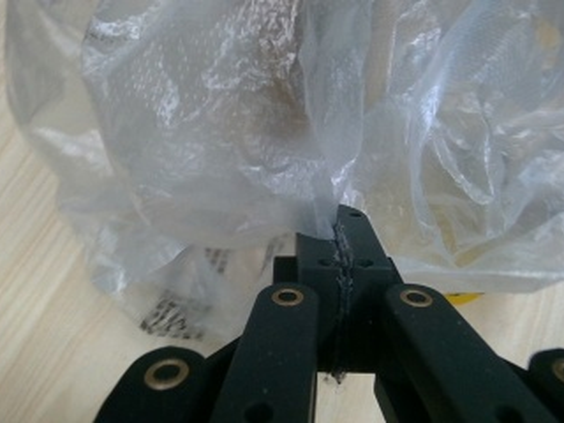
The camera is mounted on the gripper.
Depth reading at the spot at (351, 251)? 8.8cm
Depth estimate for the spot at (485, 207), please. 16.9cm
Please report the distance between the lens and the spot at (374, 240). 9.3cm
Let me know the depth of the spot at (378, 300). 8.2cm
